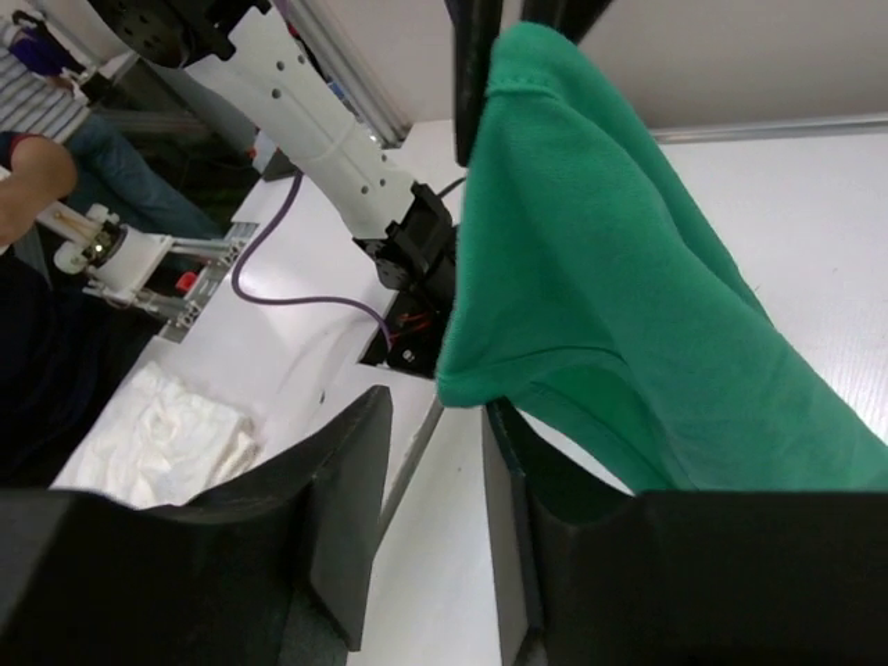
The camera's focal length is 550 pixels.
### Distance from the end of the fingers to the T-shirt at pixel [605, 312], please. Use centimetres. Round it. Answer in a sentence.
The Euclidean distance from the gripper fingertips to the T-shirt at pixel [605, 312] is 5cm.

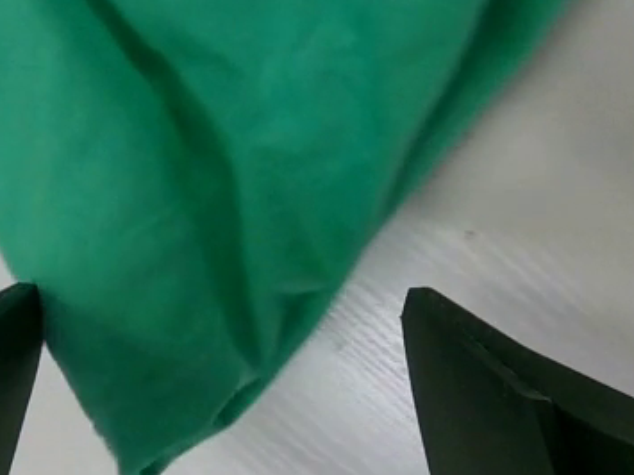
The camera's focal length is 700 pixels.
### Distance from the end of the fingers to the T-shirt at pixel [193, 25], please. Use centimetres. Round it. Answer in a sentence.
The Euclidean distance from the gripper fingertips to the T-shirt is 6cm.

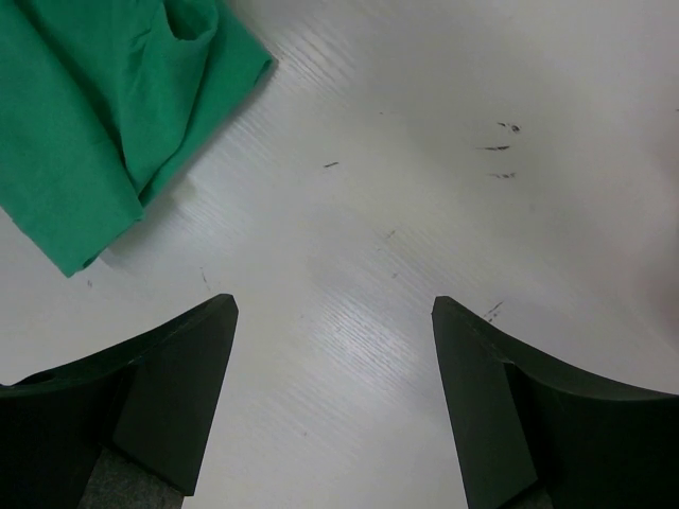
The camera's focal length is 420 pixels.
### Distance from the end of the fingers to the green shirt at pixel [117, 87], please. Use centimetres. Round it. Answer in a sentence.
The Euclidean distance from the gripper fingertips to the green shirt is 15cm.

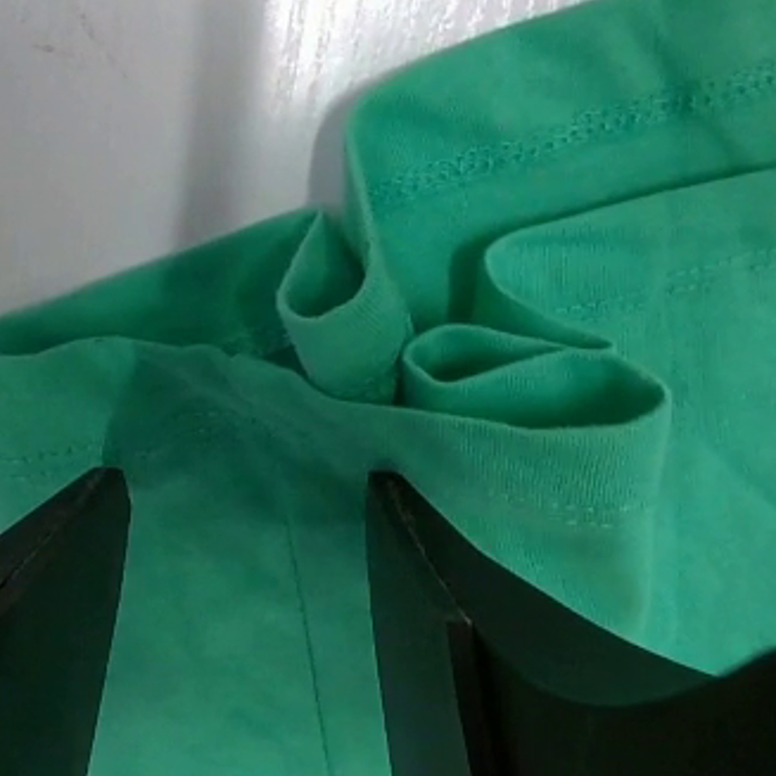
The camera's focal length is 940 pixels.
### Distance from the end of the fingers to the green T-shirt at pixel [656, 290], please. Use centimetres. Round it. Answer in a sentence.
The Euclidean distance from the gripper fingertips to the green T-shirt is 8cm.

